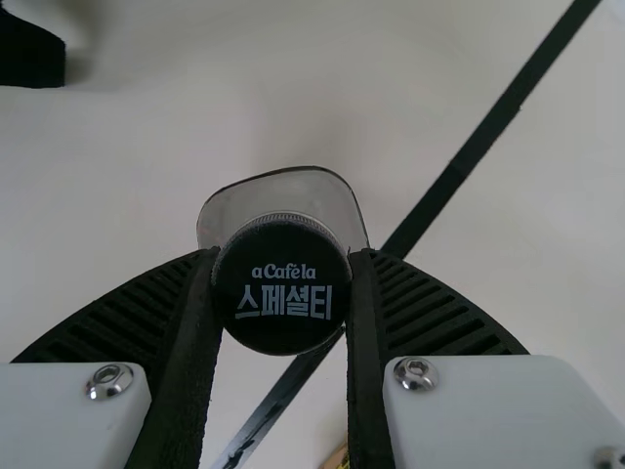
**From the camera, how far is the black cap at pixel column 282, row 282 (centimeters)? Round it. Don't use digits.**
Ten centimetres

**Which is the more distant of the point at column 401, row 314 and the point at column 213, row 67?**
The point at column 213, row 67

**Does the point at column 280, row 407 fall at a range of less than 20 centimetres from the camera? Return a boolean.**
False

